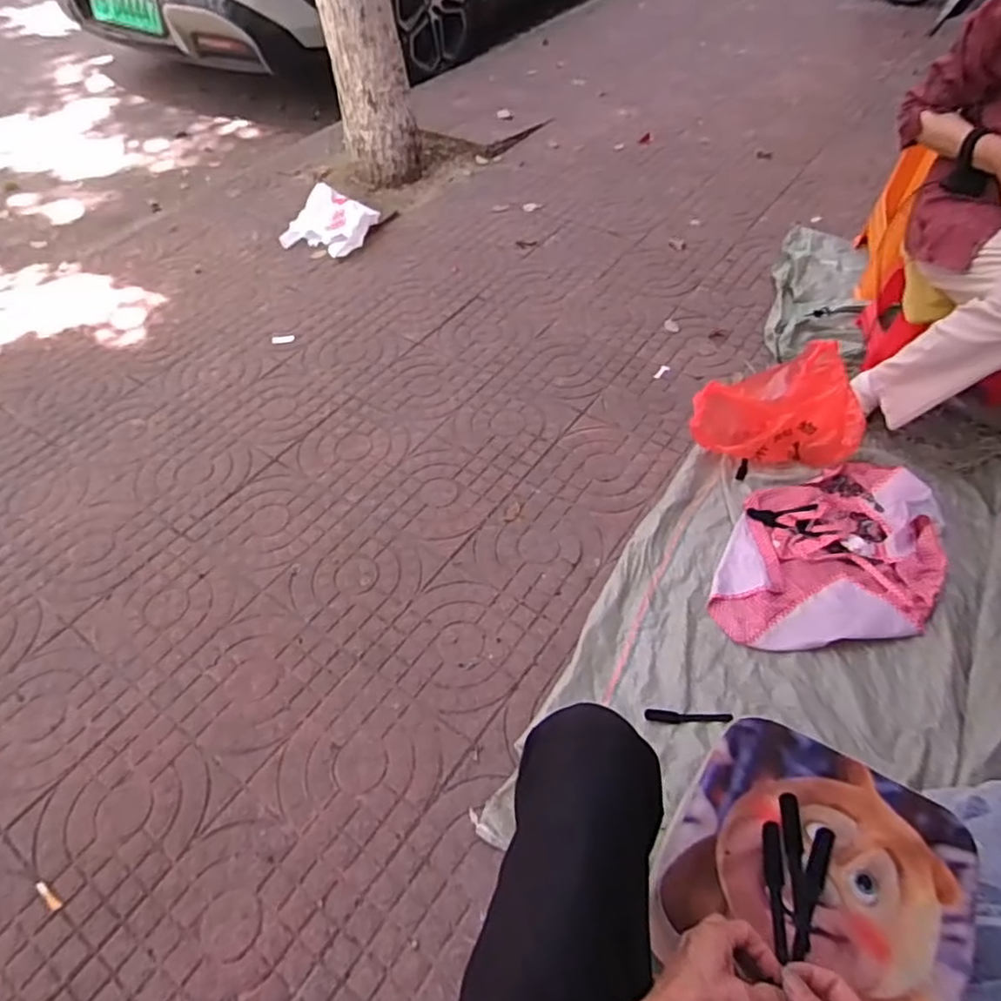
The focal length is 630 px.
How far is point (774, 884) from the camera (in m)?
0.606
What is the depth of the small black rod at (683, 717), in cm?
96.9
